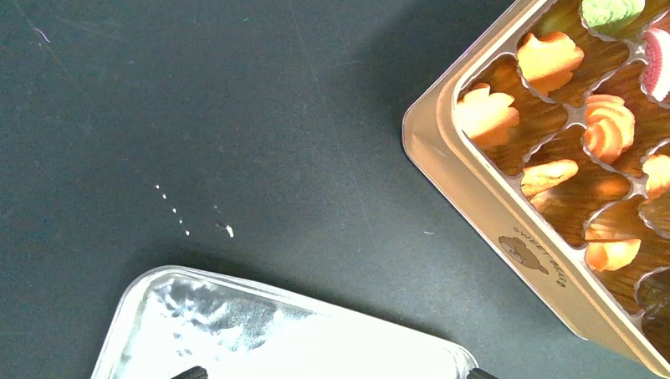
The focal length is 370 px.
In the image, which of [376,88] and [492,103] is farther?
[376,88]

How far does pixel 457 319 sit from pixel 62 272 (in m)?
0.20

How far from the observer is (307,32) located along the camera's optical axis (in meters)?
0.19

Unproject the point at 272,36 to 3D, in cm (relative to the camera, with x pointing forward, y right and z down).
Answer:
(18.6, -3.2, -7.8)

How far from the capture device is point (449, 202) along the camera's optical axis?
0.20 meters

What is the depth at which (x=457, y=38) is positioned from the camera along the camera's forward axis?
0.664 feet

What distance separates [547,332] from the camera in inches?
8.26

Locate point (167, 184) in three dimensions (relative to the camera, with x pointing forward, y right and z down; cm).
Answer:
(17.6, -8.1, -0.2)

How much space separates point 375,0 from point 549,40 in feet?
0.29

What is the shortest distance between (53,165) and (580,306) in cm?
25.9

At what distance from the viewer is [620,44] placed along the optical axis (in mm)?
158

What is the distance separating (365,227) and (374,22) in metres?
0.11

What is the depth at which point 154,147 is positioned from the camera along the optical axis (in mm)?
176

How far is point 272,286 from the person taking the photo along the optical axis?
0.597 feet

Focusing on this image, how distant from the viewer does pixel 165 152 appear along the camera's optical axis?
6.94 inches

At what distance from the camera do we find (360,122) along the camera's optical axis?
7.58 inches

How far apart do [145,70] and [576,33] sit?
0.669 feet

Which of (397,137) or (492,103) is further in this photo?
(397,137)

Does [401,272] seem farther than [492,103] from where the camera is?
Yes

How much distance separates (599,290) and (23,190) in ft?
0.85

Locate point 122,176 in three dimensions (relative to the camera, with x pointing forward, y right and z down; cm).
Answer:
(17.3, -10.1, -0.6)
